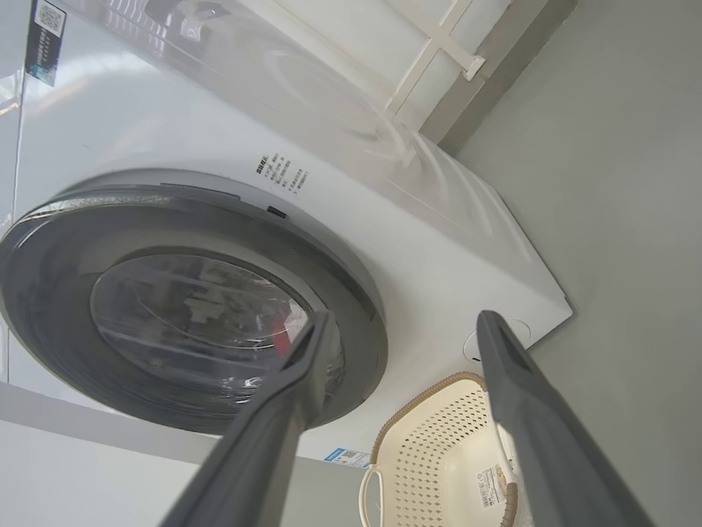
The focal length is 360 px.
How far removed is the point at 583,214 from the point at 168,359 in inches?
30.00

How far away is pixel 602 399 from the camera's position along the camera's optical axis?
1.438 feet

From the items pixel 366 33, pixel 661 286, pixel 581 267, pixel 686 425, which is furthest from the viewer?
pixel 366 33

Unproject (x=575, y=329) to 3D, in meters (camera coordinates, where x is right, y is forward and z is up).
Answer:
(0.356, 0.523, -0.105)

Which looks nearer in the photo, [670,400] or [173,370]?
[670,400]

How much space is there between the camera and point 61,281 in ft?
1.428

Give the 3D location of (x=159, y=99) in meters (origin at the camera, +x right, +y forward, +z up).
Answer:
(-0.171, 0.351, 0.147)

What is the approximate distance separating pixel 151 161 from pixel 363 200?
0.215m

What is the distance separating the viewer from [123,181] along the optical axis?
15.00 inches

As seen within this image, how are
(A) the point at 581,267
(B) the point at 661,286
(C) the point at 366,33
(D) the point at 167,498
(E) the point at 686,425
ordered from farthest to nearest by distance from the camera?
(D) the point at 167,498, (C) the point at 366,33, (A) the point at 581,267, (B) the point at 661,286, (E) the point at 686,425

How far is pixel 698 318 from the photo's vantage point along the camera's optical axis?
0.378 metres

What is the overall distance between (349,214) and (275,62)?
0.903 ft

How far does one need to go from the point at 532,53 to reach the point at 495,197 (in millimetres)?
520

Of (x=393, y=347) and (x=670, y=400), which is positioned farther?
(x=393, y=347)

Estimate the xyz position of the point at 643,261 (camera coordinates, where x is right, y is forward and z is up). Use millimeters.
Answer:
(427, 474, 5)

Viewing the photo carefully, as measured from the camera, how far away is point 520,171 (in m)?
0.836

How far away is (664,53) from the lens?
0.602 meters

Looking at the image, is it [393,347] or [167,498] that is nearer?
[393,347]

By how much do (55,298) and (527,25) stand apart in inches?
48.06

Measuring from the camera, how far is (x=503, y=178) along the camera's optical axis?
0.892m

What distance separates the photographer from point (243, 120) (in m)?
0.359

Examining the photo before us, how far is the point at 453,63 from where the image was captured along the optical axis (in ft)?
4.026

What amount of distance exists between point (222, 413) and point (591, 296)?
63.6 centimetres
